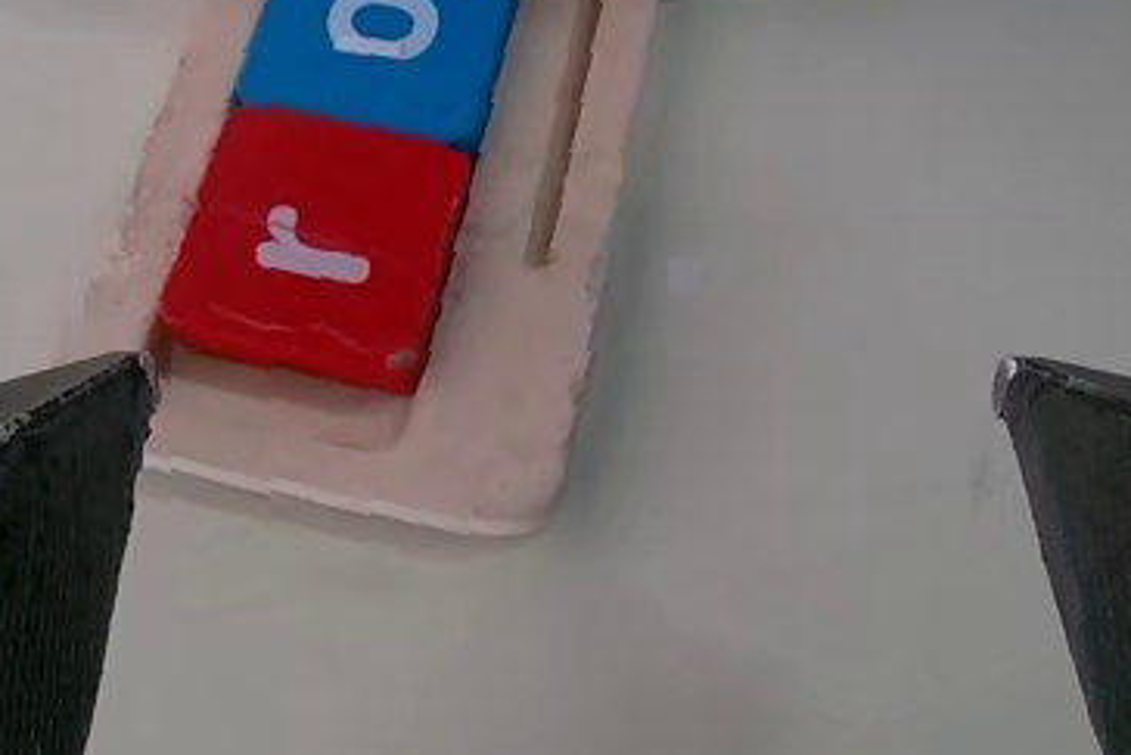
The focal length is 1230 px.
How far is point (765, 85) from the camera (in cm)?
16.7
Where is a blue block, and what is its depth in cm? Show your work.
Location: (383, 29)
Endpoints: (270, 6), (501, 54)
Size in pixels = √((501 − 270)² + (54 − 6)²) = 236 px
True size ≈ 3.2 cm
Distance = focal length × true size / size in pixels = 1230 × 3.2 / 236 = 16.7 cm
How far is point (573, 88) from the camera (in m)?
0.165
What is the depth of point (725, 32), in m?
0.170
